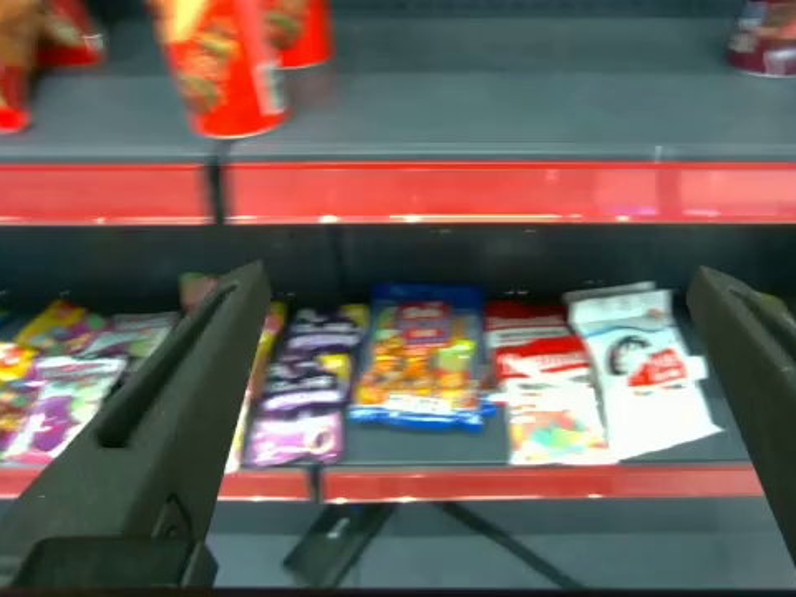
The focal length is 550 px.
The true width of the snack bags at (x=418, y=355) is 0.16 m.
